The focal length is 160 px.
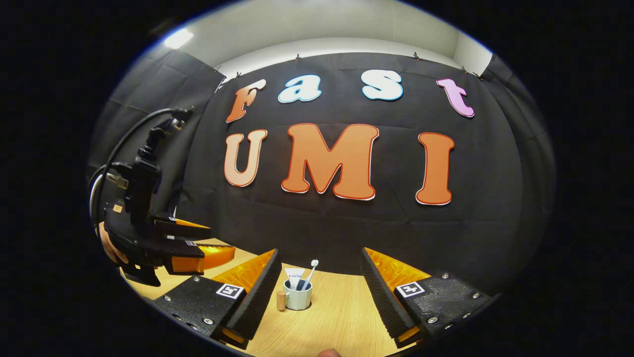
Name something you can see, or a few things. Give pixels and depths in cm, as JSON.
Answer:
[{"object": "cup", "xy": [298, 298], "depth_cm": 29.2}]

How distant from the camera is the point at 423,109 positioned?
46.8 cm

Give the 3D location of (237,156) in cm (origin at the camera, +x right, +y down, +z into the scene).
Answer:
(-41.1, -15.2, 71.3)

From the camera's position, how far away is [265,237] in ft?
2.087

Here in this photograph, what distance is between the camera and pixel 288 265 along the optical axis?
1.953 feet

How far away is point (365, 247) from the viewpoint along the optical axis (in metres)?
0.513

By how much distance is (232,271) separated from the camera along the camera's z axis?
92 millimetres

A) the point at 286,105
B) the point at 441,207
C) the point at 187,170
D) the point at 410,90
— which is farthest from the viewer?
the point at 187,170

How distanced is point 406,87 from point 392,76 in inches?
3.85

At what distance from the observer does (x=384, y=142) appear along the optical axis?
0.512m

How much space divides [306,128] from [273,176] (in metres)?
0.257

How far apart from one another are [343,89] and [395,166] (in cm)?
43.7

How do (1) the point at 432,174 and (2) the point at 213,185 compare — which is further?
(2) the point at 213,185

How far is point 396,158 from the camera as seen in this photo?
19.44 inches

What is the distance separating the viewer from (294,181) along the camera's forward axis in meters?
0.594

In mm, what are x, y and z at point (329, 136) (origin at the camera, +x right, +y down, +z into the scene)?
(36, -200, 567)

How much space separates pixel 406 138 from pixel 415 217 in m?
0.315

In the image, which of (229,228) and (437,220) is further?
(229,228)
